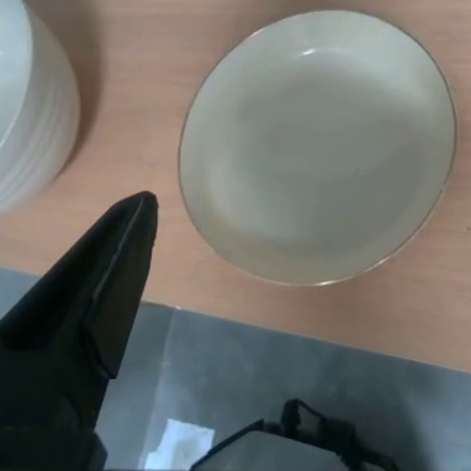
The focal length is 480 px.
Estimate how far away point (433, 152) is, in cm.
24.2
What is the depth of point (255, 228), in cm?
27.1
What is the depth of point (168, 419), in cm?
105.4
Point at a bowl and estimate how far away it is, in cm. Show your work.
Location: (317, 146)
Opposite edges: (238, 265), (397, 28)
Size in pixels = √((397 − 238)² + (265 − 28)²) = 285 px
Actual size ≈ 15.1 cm
Depth = focal length × actual size ÷ size in pixels = 480 × 15.1 ÷ 285 = 25.4 cm
